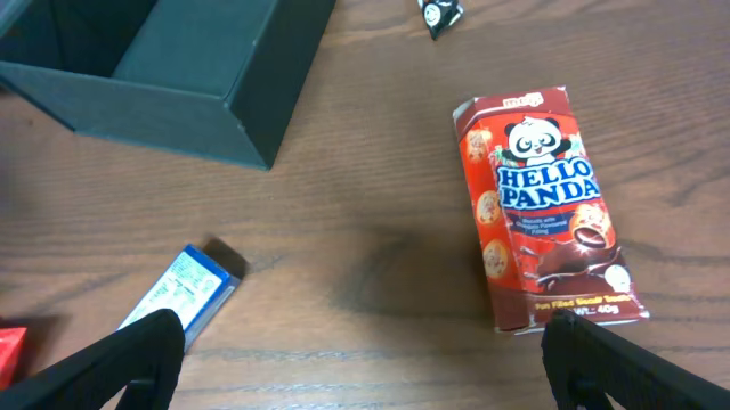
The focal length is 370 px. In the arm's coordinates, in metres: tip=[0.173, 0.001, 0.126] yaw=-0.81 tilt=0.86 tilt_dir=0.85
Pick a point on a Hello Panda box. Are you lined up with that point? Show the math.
Hello Panda box: pixel (556, 268)
Going straight down, the gripper lands at: (384, 356)
Offset right in the picture ≈ 0.091 m
Offset up in the picture ≈ 0.042 m
Picture right, in the arm's axes = (cos(yaw), sin(yaw)) = (cos(-0.81), sin(-0.81)) = (0.689, -0.724)
Picture up, in the arm's axes = (-sin(yaw), cos(yaw)) = (0.724, 0.689)
Move = offset right * picture right + offset up * picture up = 0.091 * (0.689, -0.724) + 0.042 * (0.724, 0.689) = (0.093, -0.037) m
Goal = tip + move = (0.173, 0.001) + (0.093, -0.037) = (0.266, -0.036) m
Distance to move = sqrt(0.093^2 + (-0.037)^2) = 0.100 m
Lined up (within 0.02 m)? 0.100 >= 0.02, so no
